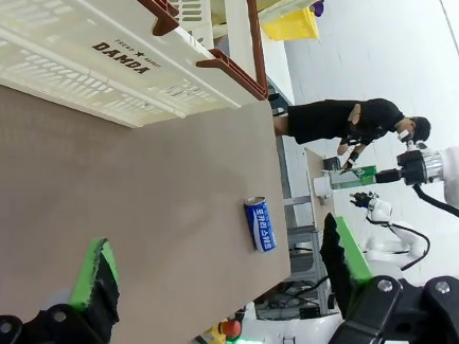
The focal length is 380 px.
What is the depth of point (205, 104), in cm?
47.1
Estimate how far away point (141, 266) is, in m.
0.51
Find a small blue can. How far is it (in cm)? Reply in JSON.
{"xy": [254, 205], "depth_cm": 89.9}
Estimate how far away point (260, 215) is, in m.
0.91
